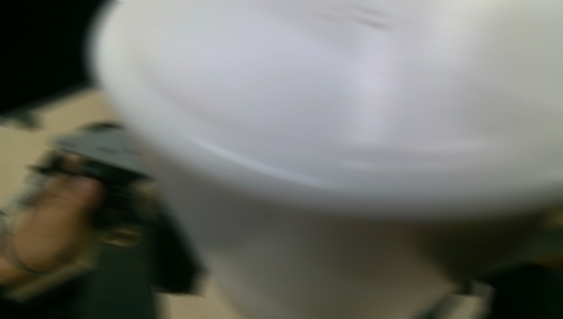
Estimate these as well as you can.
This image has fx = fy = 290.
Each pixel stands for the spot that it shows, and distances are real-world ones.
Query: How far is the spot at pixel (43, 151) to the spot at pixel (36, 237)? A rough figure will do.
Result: The distance of the spot at pixel (43, 151) from the spot at pixel (36, 237) is about 180 mm.
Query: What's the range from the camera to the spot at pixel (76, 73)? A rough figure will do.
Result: The depth at the spot at pixel (76, 73) is 1230 mm.
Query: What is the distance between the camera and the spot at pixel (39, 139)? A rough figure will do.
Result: The spot at pixel (39, 139) is at a depth of 404 mm.
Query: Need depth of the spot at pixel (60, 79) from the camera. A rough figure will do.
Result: The range from the camera to the spot at pixel (60, 79) is 1202 mm.
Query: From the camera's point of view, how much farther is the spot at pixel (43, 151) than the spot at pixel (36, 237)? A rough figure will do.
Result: The spot at pixel (43, 151) is farther from the camera than the spot at pixel (36, 237) by 125 mm.
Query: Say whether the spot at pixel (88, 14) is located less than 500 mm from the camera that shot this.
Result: no
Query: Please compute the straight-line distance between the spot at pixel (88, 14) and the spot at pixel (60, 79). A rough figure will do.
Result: The 3D distance between the spot at pixel (88, 14) and the spot at pixel (60, 79) comes to 296 mm.
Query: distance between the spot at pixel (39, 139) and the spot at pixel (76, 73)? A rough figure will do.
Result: Measured point to point, the spot at pixel (39, 139) and the spot at pixel (76, 73) are 1042 mm apart.
